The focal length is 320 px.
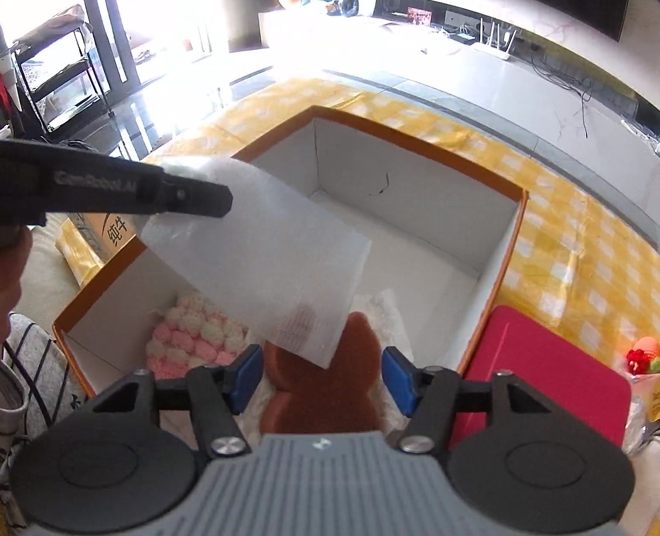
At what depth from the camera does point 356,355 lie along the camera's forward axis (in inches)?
7.79

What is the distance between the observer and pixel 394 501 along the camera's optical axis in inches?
1.58

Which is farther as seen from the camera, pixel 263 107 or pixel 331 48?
pixel 331 48

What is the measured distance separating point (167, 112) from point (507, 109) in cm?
178.4

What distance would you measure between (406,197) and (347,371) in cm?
18.0

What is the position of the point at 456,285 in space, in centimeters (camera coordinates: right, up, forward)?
(12.3, -1.7, 29.4)

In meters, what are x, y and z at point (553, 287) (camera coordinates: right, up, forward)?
(0.249, -0.020, 0.294)

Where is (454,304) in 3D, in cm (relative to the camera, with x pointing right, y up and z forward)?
(11.6, -3.3, 28.3)

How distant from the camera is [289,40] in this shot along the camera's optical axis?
5.984ft

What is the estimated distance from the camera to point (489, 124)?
4.223 ft

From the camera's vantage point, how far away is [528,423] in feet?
0.19

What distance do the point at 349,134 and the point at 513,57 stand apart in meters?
1.60

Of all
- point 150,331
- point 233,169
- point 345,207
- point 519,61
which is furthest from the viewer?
point 519,61

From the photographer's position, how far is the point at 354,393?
18.6 cm

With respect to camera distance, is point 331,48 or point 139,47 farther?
point 139,47

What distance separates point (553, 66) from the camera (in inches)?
44.11

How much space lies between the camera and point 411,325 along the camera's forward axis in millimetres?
273

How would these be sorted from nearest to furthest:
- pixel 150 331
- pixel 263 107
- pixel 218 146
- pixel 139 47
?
pixel 150 331 → pixel 218 146 → pixel 263 107 → pixel 139 47

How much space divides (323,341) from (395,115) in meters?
0.44

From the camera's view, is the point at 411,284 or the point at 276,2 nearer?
the point at 411,284

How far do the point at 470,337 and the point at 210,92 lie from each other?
6.270 ft

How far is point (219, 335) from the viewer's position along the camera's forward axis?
0.23m

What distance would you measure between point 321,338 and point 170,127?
5.254 ft
